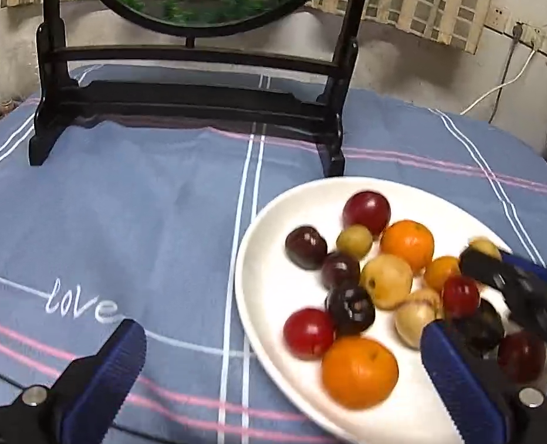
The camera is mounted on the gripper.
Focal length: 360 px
Under 90 cm from the camera, pixel (330, 143)? Yes or no? yes
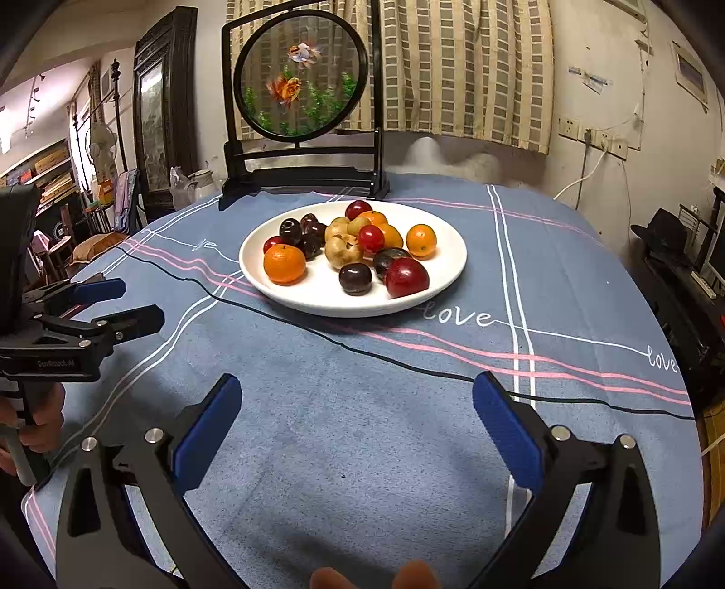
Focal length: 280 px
Under 50 cm from the camera, pixel (589, 217)? Yes or no? no
